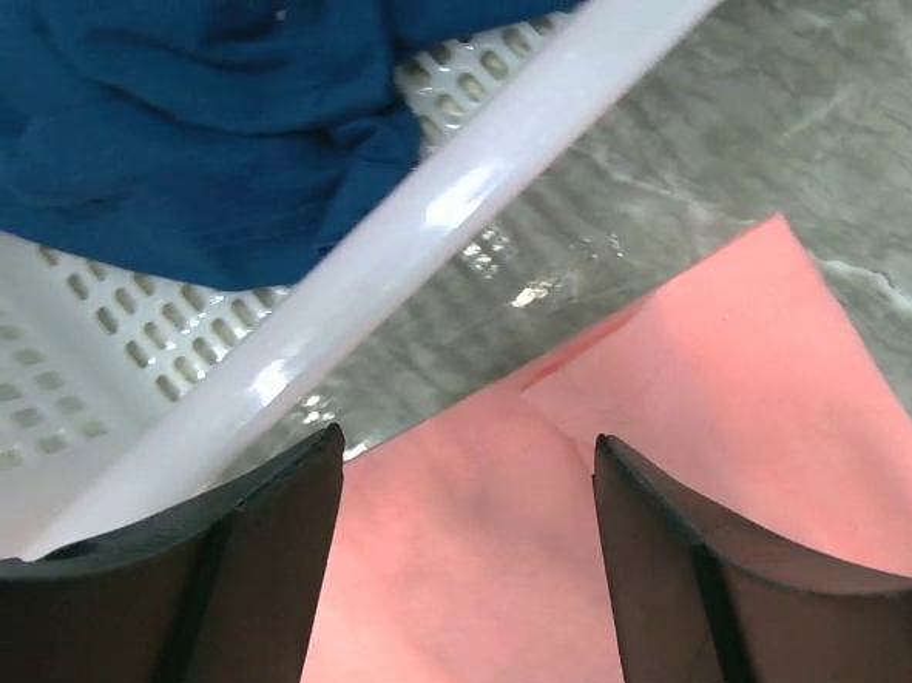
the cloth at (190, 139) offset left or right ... 3.1 inches left.
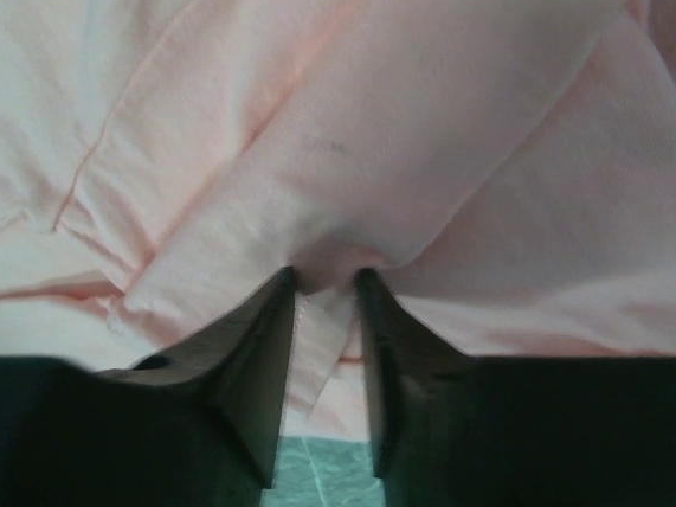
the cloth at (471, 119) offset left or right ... 1.5 inches right.
